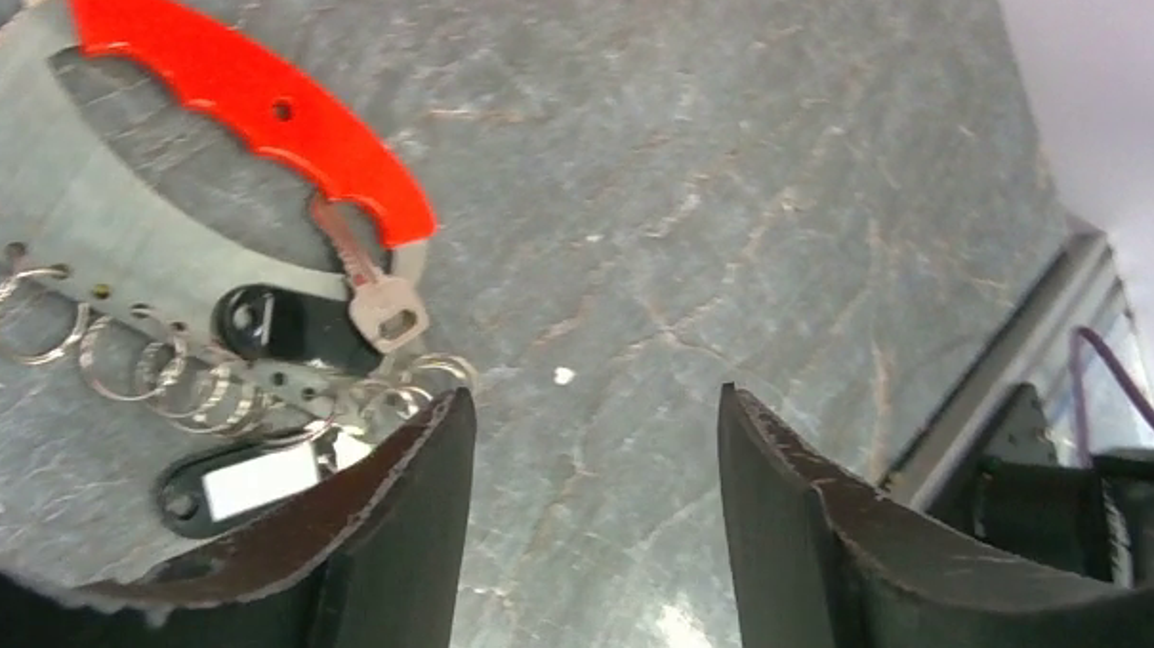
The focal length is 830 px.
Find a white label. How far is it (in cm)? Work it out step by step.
Pixel: (275, 475)
Edge pixels: (207, 499), (315, 463)
Size in the image = sqrt((315 - 207)^2 + (499 - 463)^2) = 114 px
Actual size: about 3.0 cm
Distance from the camera = focal length * actual size / size in the image = 830 * 3.0 / 114 = 21.8 cm
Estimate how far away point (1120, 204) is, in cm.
62.8
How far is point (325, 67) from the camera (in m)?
0.258
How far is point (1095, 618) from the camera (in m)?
0.040
